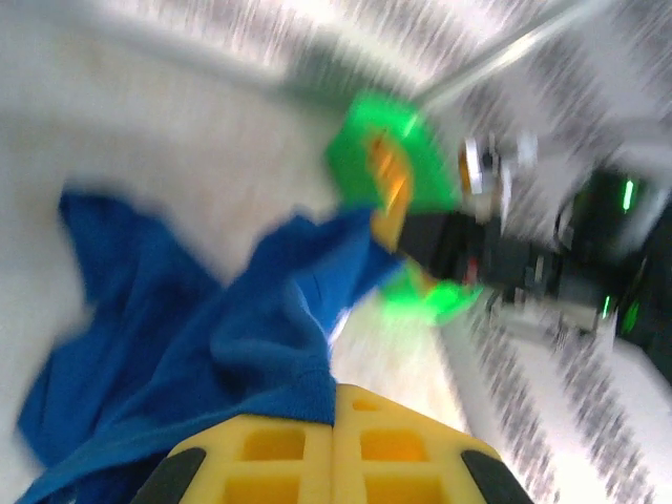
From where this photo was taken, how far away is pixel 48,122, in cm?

39.1

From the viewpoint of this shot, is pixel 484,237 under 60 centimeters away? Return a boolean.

True

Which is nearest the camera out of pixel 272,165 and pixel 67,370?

pixel 67,370

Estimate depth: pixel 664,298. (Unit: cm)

27.3

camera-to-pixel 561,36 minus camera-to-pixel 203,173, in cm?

18.6

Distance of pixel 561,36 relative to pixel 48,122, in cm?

76.7

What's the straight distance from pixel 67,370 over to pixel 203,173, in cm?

26.9

